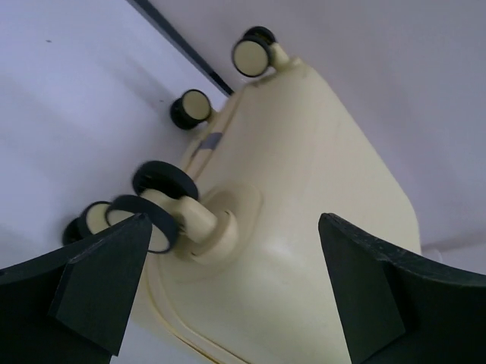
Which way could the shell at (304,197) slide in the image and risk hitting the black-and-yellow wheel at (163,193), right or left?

left

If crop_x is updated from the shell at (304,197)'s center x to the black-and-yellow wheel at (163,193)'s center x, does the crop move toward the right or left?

left

